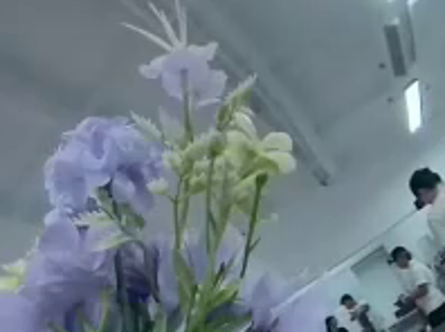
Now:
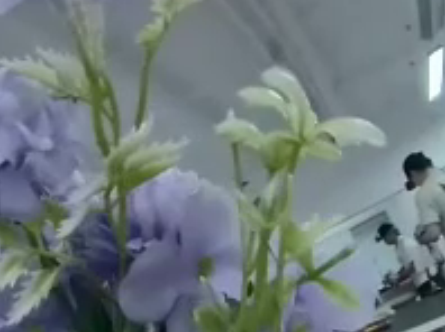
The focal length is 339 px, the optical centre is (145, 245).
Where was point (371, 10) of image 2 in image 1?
[345, 55]
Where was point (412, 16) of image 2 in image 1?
[384, 56]
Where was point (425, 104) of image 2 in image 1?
[408, 136]
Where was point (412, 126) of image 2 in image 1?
[398, 159]
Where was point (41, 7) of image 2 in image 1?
[38, 88]
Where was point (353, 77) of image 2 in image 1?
[336, 121]
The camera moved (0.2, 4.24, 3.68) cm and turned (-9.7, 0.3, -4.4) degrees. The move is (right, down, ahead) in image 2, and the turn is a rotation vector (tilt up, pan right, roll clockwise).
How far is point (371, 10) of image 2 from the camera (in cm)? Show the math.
In image 1: (345, 55)
Lens distortion: too large to triangulate
Depth ≈ 281.0 cm
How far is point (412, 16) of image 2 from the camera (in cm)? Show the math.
In image 1: (384, 56)
Lens distortion: too large to triangulate
Depth ≈ 291.4 cm
